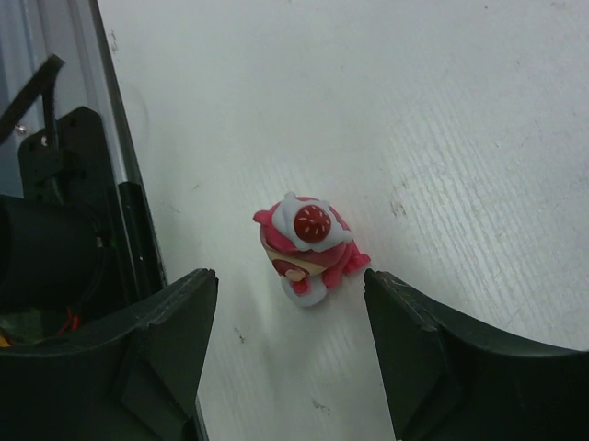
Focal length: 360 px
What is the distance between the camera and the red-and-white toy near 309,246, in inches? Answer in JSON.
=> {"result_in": 5.2}
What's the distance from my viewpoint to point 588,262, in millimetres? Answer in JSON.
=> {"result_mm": 150}
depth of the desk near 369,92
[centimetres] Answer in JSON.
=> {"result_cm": 19.1}
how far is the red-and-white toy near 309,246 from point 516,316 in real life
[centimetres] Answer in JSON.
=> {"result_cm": 10.0}
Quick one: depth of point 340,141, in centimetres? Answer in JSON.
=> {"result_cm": 19.2}
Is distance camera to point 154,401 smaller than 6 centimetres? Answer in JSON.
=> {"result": false}
